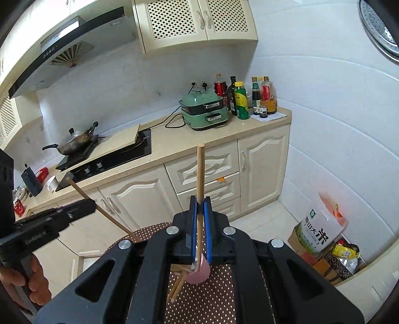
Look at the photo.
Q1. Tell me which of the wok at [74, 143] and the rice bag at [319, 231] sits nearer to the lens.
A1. the rice bag

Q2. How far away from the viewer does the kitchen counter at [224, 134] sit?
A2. 78.2 centimeters

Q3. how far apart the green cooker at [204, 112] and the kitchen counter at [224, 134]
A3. 16.3 centimeters

